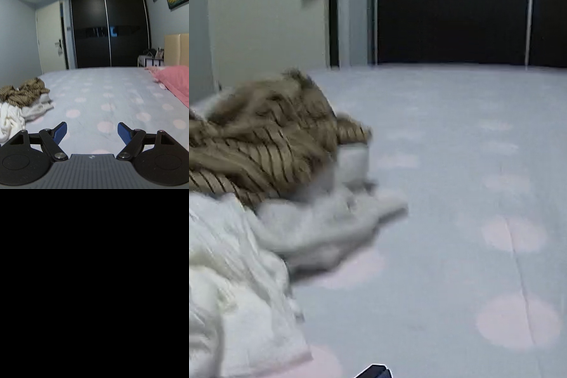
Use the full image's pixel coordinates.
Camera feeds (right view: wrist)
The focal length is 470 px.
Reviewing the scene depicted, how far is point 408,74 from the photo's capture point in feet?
4.607

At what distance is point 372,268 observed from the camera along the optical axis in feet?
1.466

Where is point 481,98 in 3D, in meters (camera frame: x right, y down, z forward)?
(0.233, -0.215, 1.087)

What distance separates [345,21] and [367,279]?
2163 mm

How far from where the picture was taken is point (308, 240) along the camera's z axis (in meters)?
0.441

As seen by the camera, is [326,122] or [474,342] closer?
[474,342]

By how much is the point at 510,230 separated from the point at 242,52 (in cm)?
233.4

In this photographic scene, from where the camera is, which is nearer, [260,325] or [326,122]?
[260,325]

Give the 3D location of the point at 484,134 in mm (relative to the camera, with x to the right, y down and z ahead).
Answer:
(183, -98, 821)

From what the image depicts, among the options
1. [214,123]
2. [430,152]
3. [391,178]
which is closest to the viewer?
[214,123]

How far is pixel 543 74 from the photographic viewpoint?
1377mm

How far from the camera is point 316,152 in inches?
20.36

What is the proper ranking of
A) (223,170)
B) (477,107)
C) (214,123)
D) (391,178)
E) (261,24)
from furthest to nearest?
(261,24) → (477,107) → (391,178) → (214,123) → (223,170)

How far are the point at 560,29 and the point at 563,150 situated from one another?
68.46 inches

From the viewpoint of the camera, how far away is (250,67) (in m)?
2.505

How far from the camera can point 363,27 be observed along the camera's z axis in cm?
237.6

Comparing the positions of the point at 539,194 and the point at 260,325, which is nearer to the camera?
the point at 260,325

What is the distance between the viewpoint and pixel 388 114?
3.231 ft

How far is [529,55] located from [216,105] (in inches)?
80.49

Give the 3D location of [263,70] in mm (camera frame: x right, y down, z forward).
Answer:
(-638, -642, 2491)

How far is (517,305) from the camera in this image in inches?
14.76

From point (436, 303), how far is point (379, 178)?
0.961 ft

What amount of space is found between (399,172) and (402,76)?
77.0cm
